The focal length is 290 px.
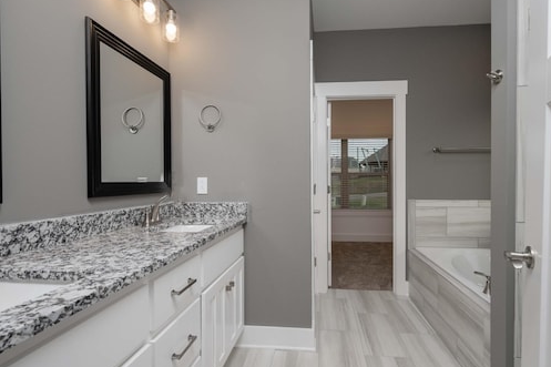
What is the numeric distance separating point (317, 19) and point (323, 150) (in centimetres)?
126

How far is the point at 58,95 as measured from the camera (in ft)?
4.21

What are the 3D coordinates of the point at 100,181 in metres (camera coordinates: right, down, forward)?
(-0.83, -0.01, 1.49)

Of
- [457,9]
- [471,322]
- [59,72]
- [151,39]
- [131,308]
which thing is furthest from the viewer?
[457,9]

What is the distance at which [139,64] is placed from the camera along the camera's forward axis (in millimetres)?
1786

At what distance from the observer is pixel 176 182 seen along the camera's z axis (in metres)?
2.12

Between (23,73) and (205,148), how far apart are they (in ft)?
3.43

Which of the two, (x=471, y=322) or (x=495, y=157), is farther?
(x=471, y=322)

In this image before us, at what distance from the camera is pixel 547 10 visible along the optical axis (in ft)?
2.13

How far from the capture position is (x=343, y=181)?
5.59 m

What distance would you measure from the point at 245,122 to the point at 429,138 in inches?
75.9

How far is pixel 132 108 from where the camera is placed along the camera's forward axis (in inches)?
68.2

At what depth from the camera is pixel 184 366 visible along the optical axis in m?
1.16

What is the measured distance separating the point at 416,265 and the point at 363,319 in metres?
0.73

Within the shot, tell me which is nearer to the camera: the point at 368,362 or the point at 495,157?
the point at 495,157

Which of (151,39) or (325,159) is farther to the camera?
(325,159)

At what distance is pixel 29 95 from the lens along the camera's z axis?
1167 millimetres

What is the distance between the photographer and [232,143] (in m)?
2.06

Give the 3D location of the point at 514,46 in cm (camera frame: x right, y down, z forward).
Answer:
(105, -60, 119)

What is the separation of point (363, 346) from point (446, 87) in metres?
2.51

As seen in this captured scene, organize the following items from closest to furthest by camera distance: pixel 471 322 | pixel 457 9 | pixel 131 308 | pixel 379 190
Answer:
pixel 131 308 < pixel 471 322 < pixel 457 9 < pixel 379 190

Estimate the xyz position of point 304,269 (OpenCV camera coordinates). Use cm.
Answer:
(20, 58, 197)

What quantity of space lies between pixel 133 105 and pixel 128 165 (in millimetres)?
345
